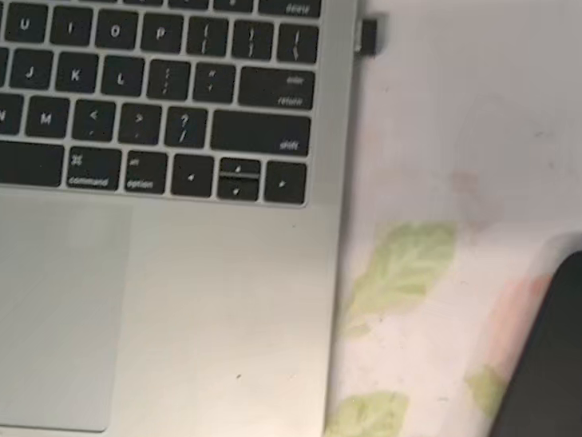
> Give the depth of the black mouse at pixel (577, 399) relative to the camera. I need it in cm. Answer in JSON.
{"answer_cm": 18.8}
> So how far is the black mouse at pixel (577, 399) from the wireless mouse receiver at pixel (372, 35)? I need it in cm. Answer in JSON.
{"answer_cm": 16.7}
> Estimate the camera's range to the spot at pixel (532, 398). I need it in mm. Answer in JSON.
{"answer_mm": 194}
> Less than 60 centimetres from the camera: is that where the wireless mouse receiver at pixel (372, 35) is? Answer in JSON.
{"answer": true}
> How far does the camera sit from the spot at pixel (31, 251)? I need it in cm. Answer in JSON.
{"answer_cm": 26.2}
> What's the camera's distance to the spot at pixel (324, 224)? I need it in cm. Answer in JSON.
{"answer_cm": 23.0}
